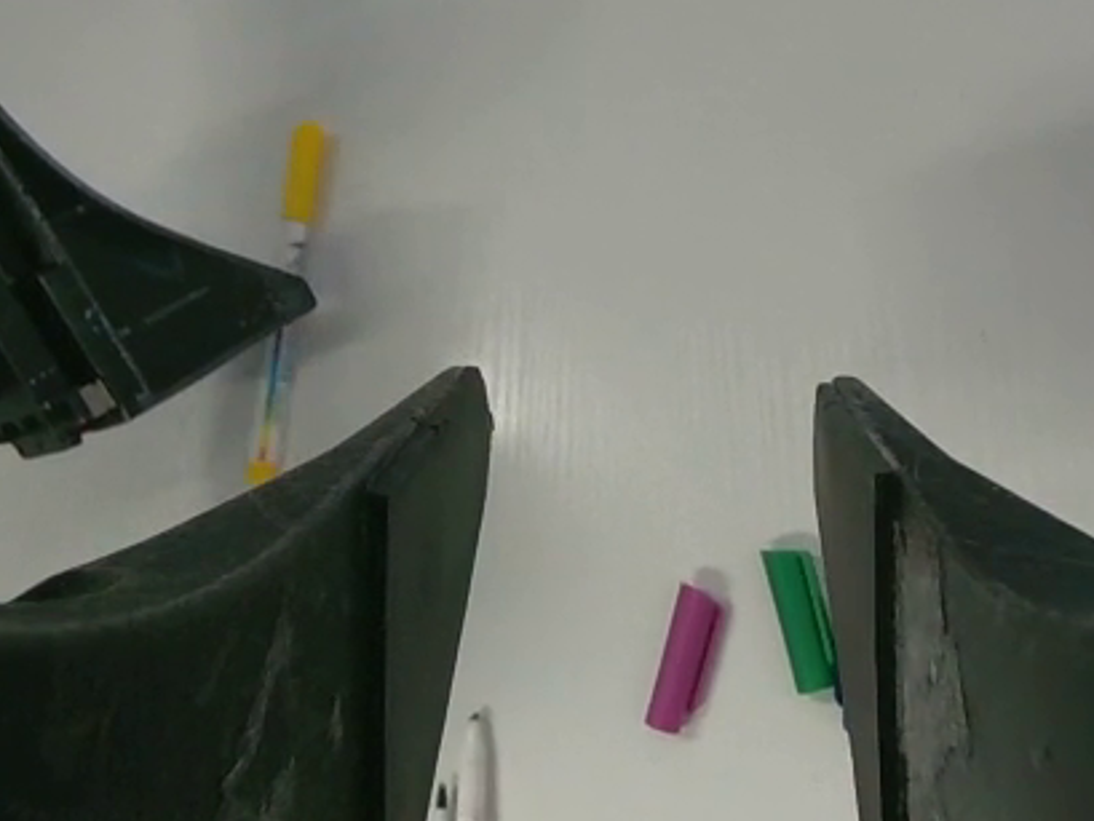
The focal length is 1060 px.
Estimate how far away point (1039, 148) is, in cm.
33.1
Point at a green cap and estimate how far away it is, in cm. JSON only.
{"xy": [798, 619], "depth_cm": 30.1}
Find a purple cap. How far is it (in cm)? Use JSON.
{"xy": [683, 653], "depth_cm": 30.8}
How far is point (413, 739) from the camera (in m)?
0.105
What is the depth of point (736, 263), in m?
0.350
